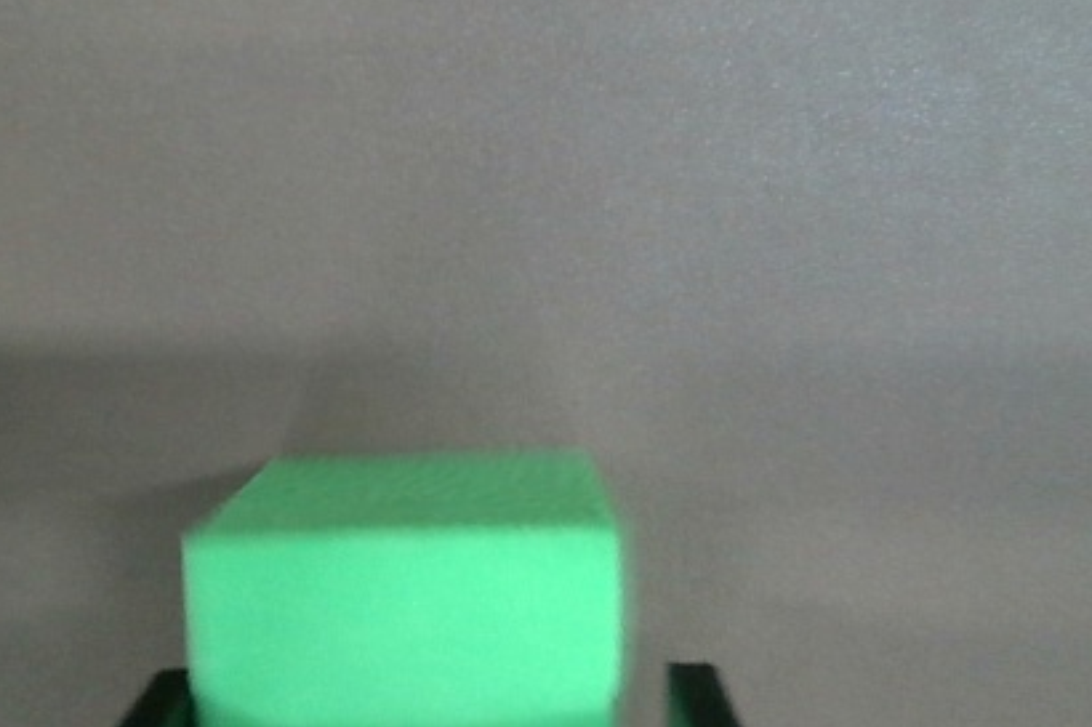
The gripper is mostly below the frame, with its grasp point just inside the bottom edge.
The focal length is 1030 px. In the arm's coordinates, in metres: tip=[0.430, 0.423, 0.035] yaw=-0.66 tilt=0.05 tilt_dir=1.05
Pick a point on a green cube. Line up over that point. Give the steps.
Green cube: pixel (406, 619)
Where the gripper would land: (436, 704)
Offset right in the image ≈ -0.003 m
Offset up in the image ≈ 0.022 m
Image right, in the arm's axes = (cos(yaw), sin(yaw)) = (cos(-0.66), sin(-0.66)) = (0.790, -0.613)
Image up, in the arm's axes = (-sin(yaw), cos(yaw)) = (0.613, 0.790)
Move = offset right * image right + offset up * image up = -0.003 * (0.790, -0.613) + 0.022 * (0.613, 0.790) = (0.011, 0.019) m
Target = tip + move = (0.430, 0.423) + (0.011, 0.019) = (0.441, 0.442) m
Length of the move = sqrt(0.011^2 + 0.019^2) = 0.022 m
Lined up to begin with (within 0.02 m)? 0.022 >= 0.02, so no
